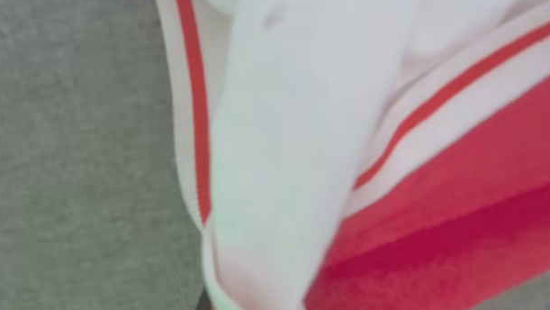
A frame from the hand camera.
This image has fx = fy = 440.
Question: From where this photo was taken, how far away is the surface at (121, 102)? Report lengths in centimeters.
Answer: 10.7 cm.

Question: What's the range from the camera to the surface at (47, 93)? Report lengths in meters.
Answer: 0.103 m.

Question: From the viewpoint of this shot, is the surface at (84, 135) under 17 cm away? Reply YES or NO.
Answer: YES.

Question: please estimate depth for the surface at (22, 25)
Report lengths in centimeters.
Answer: 10.1 cm.

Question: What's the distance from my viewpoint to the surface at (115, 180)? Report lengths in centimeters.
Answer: 10.8 cm.

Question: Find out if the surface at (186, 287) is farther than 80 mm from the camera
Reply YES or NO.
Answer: YES.

